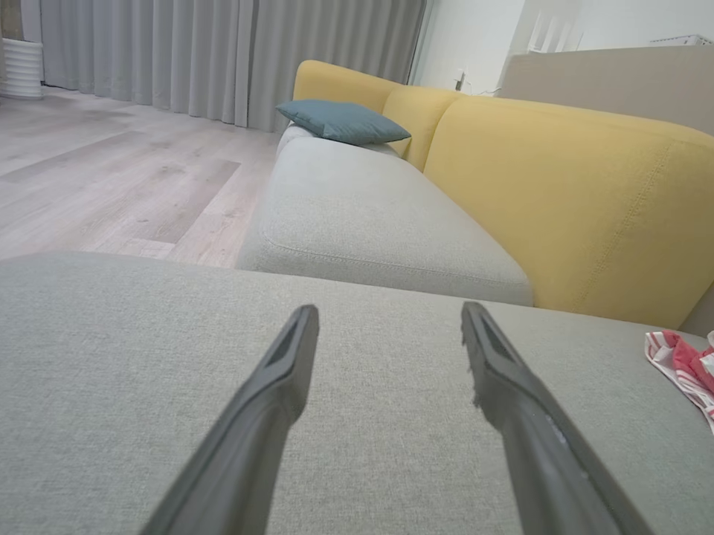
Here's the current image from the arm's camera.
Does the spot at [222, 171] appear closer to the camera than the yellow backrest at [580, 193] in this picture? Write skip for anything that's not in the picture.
no
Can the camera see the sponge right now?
no
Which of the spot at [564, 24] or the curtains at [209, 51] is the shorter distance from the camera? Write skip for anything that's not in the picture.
the spot at [564, 24]
